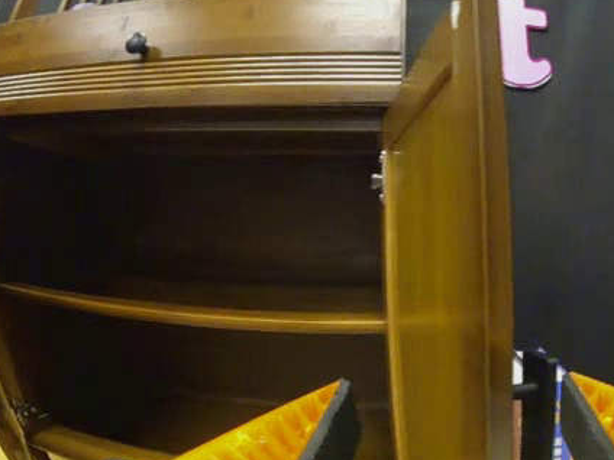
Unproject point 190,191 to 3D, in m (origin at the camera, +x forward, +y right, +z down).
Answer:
(0.904, -0.235, -0.078)

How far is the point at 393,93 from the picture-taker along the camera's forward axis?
0.430 m

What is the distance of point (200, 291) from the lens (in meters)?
0.730

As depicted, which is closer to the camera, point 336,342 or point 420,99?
point 420,99

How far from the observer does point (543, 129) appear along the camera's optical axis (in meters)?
0.940

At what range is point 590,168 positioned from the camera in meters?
0.906

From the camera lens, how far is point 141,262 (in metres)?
0.917

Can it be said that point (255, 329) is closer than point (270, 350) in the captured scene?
Yes

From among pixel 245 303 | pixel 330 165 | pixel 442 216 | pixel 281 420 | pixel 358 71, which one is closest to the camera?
pixel 281 420

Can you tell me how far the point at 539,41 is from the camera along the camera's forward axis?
37.28 inches

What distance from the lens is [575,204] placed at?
0.914 m

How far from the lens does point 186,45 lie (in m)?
0.471

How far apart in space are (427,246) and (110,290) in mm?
562

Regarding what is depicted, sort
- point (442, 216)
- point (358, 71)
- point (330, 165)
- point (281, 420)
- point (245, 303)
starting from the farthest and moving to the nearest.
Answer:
point (330, 165), point (245, 303), point (358, 71), point (442, 216), point (281, 420)

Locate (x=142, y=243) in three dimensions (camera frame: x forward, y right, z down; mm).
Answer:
(916, -341, 41)

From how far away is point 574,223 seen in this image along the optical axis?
0.914 metres

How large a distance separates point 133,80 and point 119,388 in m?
0.758

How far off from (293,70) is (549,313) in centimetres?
83.3

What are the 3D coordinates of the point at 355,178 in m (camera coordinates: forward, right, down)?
(0.855, 0.090, -0.108)

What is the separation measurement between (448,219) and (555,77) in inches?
38.44

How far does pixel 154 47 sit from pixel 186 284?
474mm

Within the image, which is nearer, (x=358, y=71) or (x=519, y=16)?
(x=358, y=71)

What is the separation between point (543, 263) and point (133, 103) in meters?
0.884
